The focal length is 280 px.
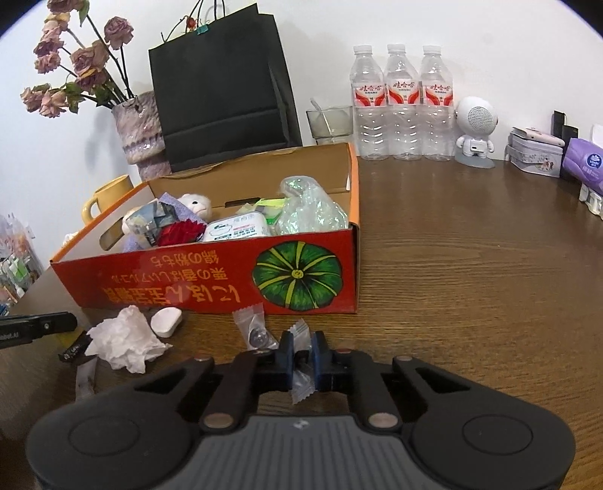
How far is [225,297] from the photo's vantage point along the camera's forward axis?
0.667 ft

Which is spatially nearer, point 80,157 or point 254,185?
point 254,185

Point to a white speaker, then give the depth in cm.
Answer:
(476,130), 38.5 cm

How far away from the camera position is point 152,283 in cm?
20.7

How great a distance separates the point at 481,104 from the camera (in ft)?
1.15

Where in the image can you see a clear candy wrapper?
(302, 371)

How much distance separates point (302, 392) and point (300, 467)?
0.258 feet

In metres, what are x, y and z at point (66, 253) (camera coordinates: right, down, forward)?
(-0.281, -0.022, 0.247)

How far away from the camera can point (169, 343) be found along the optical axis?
0.19 meters

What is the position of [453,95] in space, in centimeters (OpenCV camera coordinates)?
(26.8, -31.3, 37.1)

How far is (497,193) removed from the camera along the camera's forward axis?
0.32 metres

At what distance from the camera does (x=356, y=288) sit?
18.3cm

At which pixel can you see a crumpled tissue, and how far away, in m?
[124, 339], 0.175 m

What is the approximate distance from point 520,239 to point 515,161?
0.32 meters

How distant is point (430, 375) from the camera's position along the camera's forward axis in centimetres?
7.6

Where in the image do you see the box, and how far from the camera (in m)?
(211, 279), 0.193 m

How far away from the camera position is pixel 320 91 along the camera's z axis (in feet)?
1.54

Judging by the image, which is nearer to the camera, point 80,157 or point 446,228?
point 446,228

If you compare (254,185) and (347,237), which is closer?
(347,237)

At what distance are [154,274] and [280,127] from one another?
340mm

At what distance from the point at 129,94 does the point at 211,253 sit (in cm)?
52.1
